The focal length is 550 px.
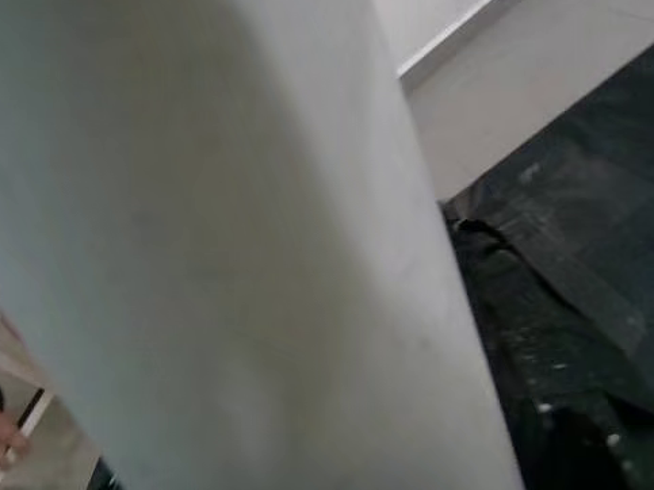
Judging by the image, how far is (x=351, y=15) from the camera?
0.056 m

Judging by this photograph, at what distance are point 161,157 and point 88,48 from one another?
1.1 cm

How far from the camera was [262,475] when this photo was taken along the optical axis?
6.4cm

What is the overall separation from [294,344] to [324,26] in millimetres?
33

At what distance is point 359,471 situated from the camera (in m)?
0.064

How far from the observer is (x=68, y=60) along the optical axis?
0.045m

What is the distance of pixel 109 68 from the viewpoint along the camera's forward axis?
4.6 cm

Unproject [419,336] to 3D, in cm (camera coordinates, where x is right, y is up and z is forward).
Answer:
(1.0, -1.0, 6.4)

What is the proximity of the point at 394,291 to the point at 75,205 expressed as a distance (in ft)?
0.114

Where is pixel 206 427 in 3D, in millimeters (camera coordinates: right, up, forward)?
(-13, -20, 61)

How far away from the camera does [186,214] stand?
51 millimetres

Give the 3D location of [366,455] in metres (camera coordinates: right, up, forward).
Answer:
(0.004, -0.024, 0.063)

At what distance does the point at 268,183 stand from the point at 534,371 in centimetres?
3.8

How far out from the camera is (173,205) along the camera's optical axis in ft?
0.165

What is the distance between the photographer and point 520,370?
0.066m

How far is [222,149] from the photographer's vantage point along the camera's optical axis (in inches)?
1.98

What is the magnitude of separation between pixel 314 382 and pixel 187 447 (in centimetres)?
1.7

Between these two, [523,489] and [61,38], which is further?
[523,489]
